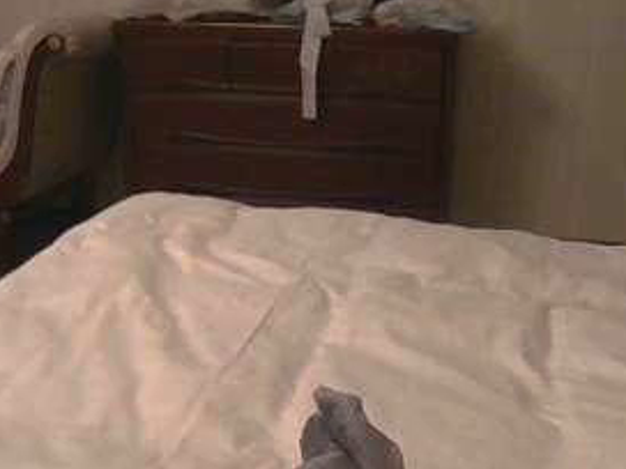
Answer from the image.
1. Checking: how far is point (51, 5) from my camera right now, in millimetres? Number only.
3764
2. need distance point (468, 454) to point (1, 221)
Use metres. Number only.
2.676
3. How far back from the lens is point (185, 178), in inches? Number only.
130.1
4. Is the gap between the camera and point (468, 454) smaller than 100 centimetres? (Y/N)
Y
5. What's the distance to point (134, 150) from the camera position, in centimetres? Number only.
332.2
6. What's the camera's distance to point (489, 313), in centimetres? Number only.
121.8
